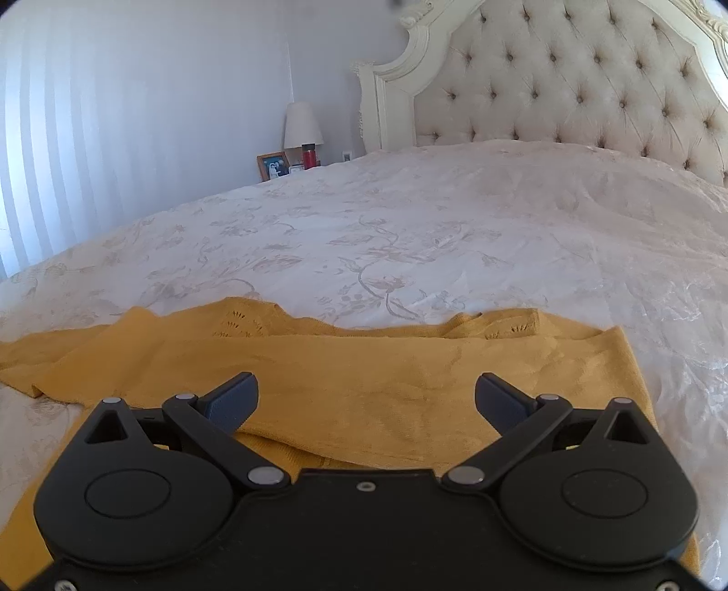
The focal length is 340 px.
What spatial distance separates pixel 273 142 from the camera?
5.122ft

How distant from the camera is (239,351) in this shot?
24.5 cm

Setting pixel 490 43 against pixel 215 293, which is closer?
pixel 215 293

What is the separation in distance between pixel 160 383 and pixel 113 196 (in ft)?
4.199

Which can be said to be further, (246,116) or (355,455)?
(246,116)

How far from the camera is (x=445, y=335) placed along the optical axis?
9.74 inches

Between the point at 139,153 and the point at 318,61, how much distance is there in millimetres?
957

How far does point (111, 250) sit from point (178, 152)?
0.906 m

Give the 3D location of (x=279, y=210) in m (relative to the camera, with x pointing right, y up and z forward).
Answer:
(-0.181, 0.183, 0.659)

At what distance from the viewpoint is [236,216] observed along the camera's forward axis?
2.130ft

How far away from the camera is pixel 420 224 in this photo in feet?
1.677

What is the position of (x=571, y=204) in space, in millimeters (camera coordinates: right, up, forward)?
(408, 193, 576)

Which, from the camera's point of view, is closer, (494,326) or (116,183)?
(494,326)

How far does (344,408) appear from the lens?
190 mm

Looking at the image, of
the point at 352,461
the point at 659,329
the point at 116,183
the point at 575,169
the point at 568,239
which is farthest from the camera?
the point at 116,183

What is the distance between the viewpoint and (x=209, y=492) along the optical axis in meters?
0.049

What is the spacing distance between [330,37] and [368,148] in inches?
25.49

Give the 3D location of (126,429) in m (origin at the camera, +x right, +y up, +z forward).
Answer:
(-0.059, -0.032, 0.064)

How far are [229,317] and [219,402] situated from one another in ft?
0.692

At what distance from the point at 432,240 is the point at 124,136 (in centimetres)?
132.7

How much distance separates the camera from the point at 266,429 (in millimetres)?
174

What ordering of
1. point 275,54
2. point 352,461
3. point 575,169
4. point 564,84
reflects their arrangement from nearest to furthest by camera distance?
point 352,461
point 575,169
point 564,84
point 275,54

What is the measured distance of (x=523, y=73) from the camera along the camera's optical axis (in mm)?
835
